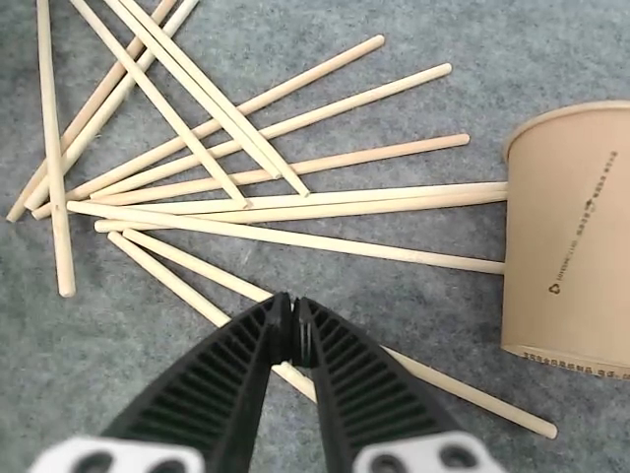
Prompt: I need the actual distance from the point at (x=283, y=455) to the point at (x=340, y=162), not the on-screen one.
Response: 12.4 cm.

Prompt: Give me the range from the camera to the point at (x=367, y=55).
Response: 23.7 cm.

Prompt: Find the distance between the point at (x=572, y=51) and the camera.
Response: 24.3 cm.

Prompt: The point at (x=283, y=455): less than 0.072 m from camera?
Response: No.

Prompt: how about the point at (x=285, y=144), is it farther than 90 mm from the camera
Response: Yes.

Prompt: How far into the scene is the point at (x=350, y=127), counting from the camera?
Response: 21.9 cm.

